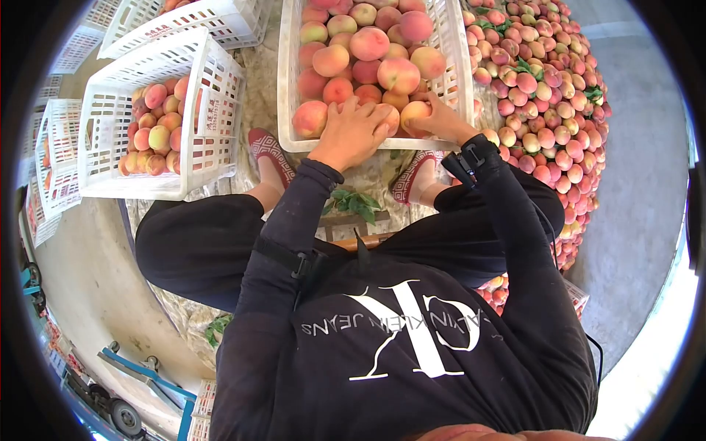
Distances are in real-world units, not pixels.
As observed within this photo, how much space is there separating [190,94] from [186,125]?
0.187ft

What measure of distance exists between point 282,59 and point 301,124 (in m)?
0.123

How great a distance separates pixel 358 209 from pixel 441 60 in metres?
0.478

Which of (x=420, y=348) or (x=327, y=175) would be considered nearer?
(x=420, y=348)

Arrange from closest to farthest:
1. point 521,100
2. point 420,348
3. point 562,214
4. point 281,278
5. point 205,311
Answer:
point 420,348, point 281,278, point 562,214, point 521,100, point 205,311

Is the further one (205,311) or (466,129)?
(205,311)

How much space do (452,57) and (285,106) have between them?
1.151 feet

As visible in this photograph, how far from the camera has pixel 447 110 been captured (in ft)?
1.096

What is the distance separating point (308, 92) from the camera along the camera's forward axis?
1.361ft

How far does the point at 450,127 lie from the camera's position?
0.326 metres

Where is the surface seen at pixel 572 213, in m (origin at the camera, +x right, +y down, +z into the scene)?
(0.831, -0.020, 0.584)

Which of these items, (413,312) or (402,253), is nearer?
(413,312)

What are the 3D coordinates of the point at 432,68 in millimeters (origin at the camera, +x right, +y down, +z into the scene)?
(148, -303, 366)

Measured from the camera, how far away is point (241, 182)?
1.971ft

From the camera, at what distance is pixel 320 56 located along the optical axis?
0.344 metres

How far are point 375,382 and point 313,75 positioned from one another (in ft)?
1.659

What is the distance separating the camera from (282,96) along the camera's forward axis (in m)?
0.309

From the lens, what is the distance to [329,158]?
0.944 ft

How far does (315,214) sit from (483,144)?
273 mm

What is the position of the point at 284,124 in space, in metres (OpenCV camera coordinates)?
(-0.120, -0.149, 0.324)

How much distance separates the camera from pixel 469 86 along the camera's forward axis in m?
0.340

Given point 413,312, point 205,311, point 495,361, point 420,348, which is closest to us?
point 495,361

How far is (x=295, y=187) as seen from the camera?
0.917ft
